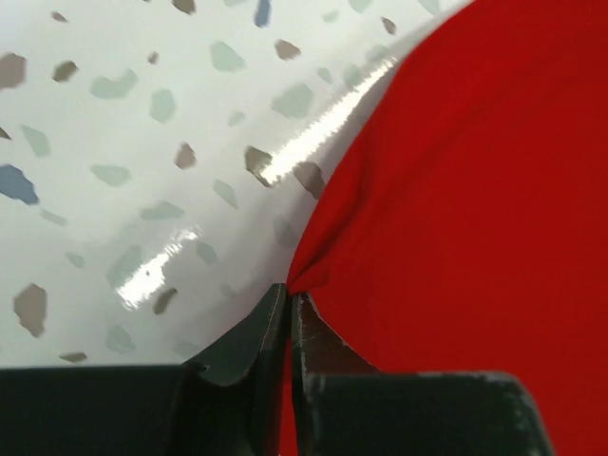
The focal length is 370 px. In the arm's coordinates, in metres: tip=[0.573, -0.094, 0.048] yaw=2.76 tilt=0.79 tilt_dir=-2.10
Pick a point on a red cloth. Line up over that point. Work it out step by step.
Red cloth: pixel (452, 254)
Going straight down, the gripper lands at: (283, 279)
Error right in the image ≈ 0.084 m
Error up in the image ≈ 0.012 m
Image right, in the arm's axes = (cos(yaw), sin(yaw)) = (cos(2.76), sin(2.76)) = (-0.928, 0.372)
Image up, in the arm's axes = (-sin(yaw), cos(yaw)) = (-0.372, -0.928)
Move = error right × image right + error up × image up = 0.084 × (-0.928, 0.372) + 0.012 × (-0.372, -0.928) = (-0.082, 0.020) m
Goal = tip + move = (0.573, -0.094) + (-0.082, 0.020) = (0.491, -0.074) m
Length of the move = √((-0.082)² + 0.020²) = 0.084 m
Lined up before moving (within 0.02 m)? 0.084 ≥ 0.02, so no
